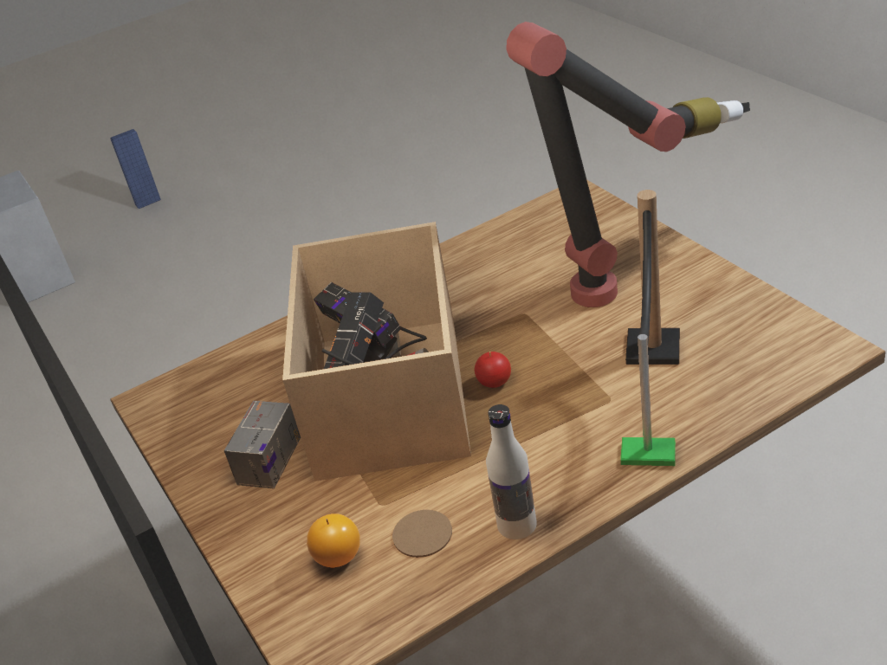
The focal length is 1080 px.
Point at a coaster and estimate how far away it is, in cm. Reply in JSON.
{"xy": [422, 533], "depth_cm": 164.3}
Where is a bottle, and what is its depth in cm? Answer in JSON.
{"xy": [509, 478], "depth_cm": 153.3}
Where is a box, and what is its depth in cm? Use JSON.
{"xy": [262, 444], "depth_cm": 174.2}
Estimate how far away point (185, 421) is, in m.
1.947
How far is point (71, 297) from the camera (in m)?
3.636
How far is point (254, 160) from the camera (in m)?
4.226
